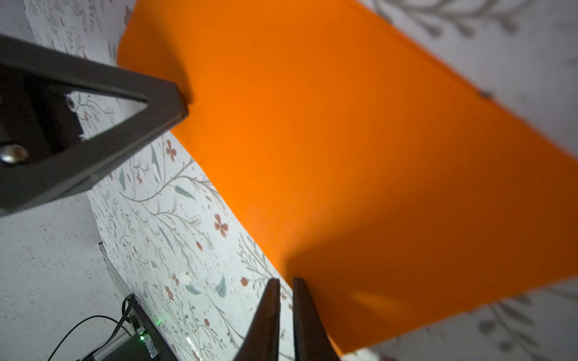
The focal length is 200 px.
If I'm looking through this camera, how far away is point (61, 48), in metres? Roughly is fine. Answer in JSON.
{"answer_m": 0.25}
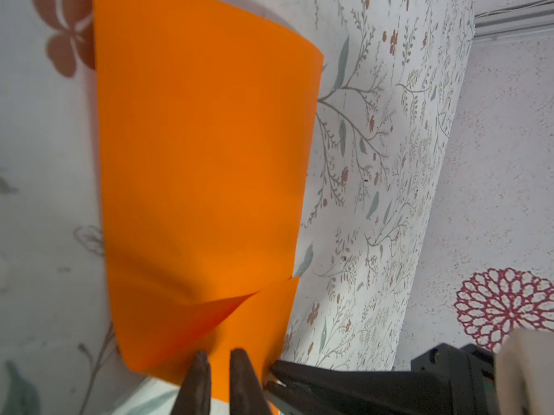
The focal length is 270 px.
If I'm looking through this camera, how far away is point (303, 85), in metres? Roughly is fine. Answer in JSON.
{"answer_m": 0.13}
